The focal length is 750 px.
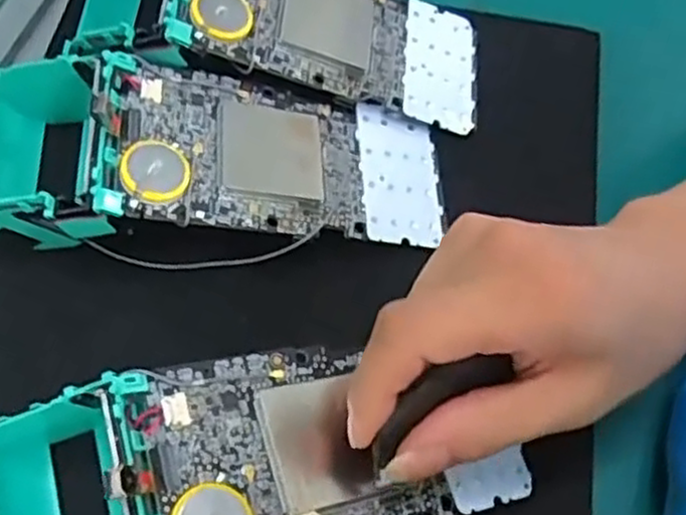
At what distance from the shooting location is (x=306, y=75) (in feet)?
0.988

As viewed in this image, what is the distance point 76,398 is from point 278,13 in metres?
0.172

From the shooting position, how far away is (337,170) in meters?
0.298

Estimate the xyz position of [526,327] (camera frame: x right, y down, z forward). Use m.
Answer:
(0.050, 0.019, 0.207)

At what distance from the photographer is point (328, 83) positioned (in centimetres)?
30.4

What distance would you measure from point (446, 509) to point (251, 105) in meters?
0.165

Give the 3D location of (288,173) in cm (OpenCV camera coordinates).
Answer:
(-2.1, -3.2, 28.5)

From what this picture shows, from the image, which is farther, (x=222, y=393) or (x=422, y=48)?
(x=422, y=48)

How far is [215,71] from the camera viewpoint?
0.965ft

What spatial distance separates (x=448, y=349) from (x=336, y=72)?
0.146 meters

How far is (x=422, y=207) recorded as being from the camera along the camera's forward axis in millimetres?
305

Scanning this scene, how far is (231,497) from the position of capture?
0.218 m

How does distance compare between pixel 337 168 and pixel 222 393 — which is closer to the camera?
pixel 222 393

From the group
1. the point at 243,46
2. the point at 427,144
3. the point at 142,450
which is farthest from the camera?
the point at 427,144

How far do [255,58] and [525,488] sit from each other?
18.8 centimetres

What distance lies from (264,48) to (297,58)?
14 millimetres

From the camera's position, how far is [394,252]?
29.4 cm

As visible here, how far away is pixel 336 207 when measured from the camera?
0.948 feet

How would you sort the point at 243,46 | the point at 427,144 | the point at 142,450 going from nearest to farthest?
the point at 142,450
the point at 243,46
the point at 427,144

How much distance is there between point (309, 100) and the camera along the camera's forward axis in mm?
306

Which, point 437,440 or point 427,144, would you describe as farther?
point 427,144

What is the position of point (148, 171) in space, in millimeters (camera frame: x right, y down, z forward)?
(-70, -31, 266)

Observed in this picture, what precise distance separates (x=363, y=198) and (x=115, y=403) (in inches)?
5.00
